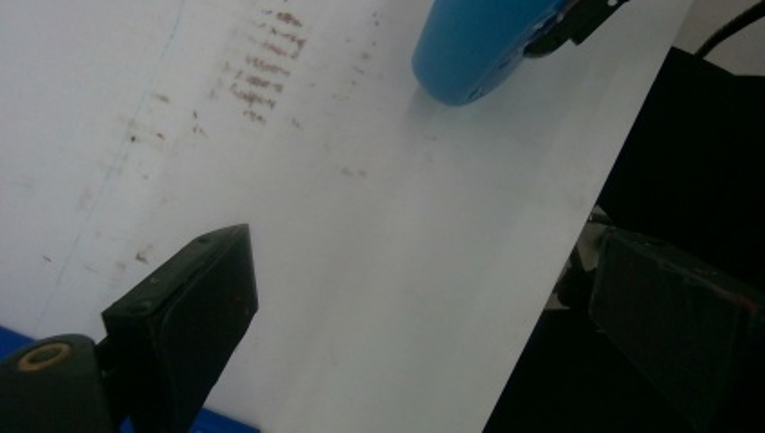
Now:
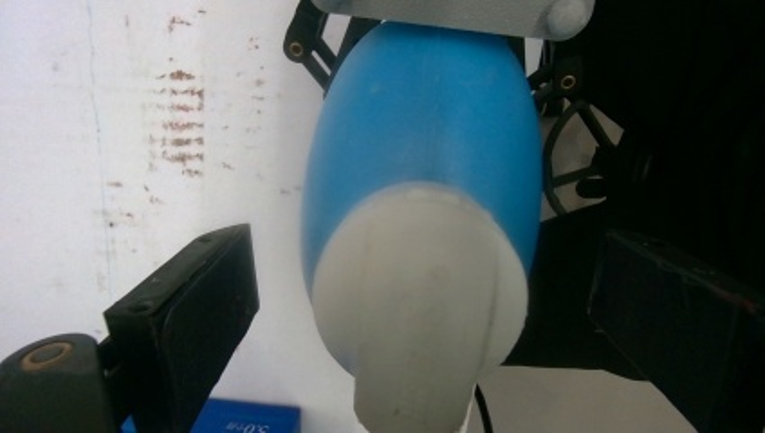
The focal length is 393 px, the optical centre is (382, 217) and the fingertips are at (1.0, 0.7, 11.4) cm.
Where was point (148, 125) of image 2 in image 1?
[230, 52]
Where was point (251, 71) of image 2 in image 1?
[362, 42]
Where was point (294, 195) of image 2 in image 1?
[357, 179]
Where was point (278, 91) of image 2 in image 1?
[381, 71]
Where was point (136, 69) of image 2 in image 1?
out of view
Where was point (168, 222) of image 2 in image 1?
[202, 159]
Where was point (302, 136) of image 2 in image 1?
[388, 122]
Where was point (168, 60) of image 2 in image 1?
[282, 1]
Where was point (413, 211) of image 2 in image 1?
out of view
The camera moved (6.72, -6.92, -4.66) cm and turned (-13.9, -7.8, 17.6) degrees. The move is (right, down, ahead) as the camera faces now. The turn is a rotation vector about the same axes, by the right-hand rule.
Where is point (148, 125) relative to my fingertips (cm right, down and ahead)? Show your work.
In image 1: (230, 52)
Lens distortion: small
With the camera's turn undone = (230, 52) rotated by (13.9, 7.8, -17.6) degrees = (213, -8)
Parallax in y = -8 - 125 = -133 px
Pixels from centre = -8 - 217 = -225 px
Depth = (focal length × move down - pixels from centre × move ahead) / parallax = (393 × (-6.92) - (-225) × (-4.66)) / (-133) = (-2719.56 - 1048.5) / (-133) = -3768.06 / (-133) = 28.3 cm
Right of the camera ≈ -17.0 cm
Down from the camera ≈ -6.7 cm
From the fingertips = (right, down, depth) - fingertips = (-17.0, -6.7, 28.3) - (1.0, 0.7, 11.4) = (-18.0, -7.4, 16.9) cm
If I closed now, would that point be between the fingertips? no
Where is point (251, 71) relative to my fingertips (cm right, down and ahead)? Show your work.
In image 1: (362, 42)
Lens distortion: small
With the camera's turn undone = (362, 42) rotated by (13.9, 7.8, -17.6) degrees = (340, -77)
Parallax in y = -77 - 71 = -148 px
Pixels from centre = -77 - 217 = -294 px
Depth = (focal length × move down - pixels from centre × move ahead) / parallax = (393 × (-6.92) - (-294) × (-4.66)) / (-148) = (-2719.56 - 1370.04) / (-148) = -4089.6 / (-148) = 27.6 cm
Right of the camera ≈ -9.3 cm
Down from the camera ≈ -10.4 cm
From the fingertips = (right, down, depth) - fingertips = (-9.3, -10.4, 27.6) - (1.0, 0.7, 11.4) = (-10.3, -11.1, 16.2) cm
If I closed now, would that point be between the fingertips? no
